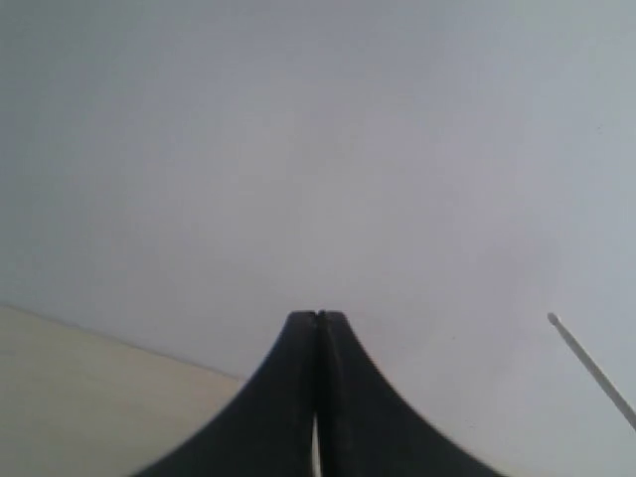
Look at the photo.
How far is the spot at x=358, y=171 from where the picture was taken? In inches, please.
26.1 inches
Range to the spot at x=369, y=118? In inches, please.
25.6 inches
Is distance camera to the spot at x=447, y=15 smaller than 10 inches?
No
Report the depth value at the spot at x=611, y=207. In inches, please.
28.4 inches
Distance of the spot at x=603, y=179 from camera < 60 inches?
Yes
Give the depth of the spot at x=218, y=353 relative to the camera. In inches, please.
27.1 inches
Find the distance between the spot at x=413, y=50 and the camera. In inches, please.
25.1 inches
